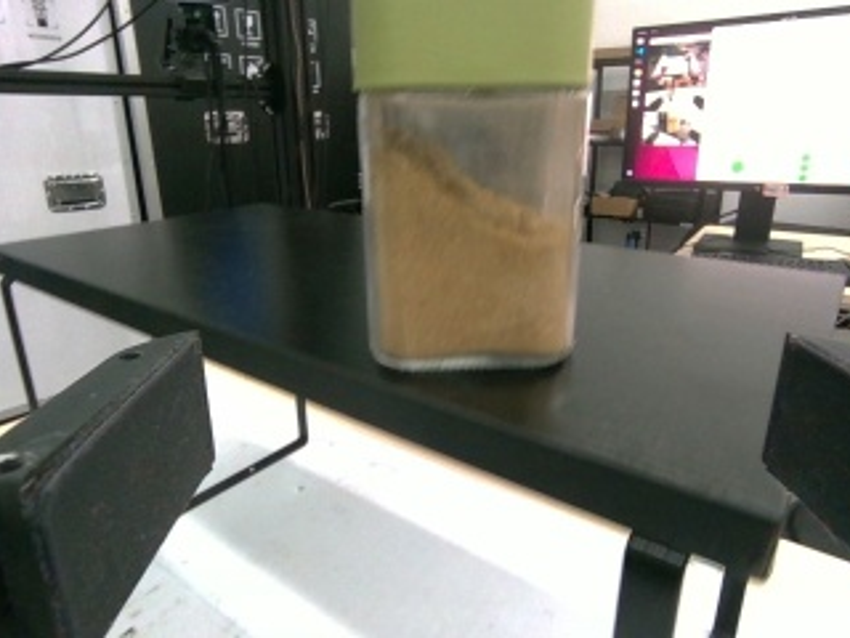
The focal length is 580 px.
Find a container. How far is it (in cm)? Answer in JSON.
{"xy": [468, 67], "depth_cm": 13.3}
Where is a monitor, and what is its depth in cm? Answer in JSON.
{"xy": [790, 102], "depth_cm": 119.4}
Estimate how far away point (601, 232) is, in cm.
308.4
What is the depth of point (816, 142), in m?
1.190
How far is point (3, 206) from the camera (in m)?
1.589
